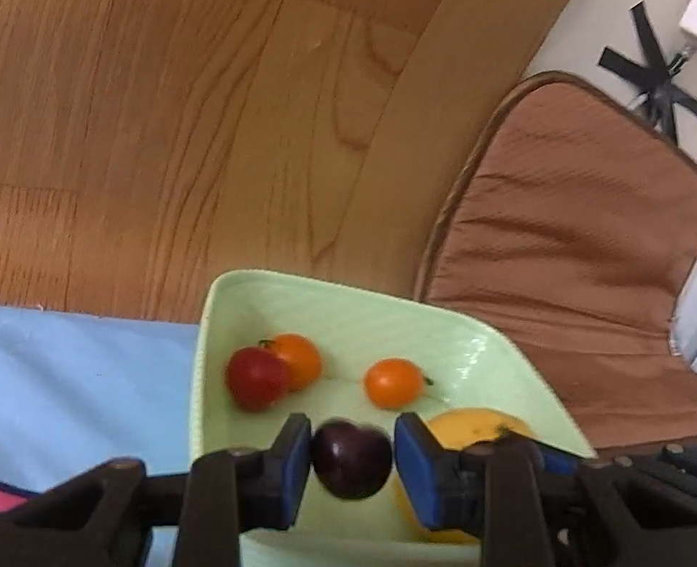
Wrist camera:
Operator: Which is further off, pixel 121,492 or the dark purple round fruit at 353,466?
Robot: The dark purple round fruit at 353,466.
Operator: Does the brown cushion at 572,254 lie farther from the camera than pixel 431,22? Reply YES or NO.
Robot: YES.
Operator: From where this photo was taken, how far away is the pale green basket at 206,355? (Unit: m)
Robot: 0.207 m.
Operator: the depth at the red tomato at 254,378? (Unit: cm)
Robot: 24.9 cm.
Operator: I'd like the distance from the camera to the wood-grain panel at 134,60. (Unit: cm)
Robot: 26.5 cm.
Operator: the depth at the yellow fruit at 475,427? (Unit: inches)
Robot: 8.1 in.
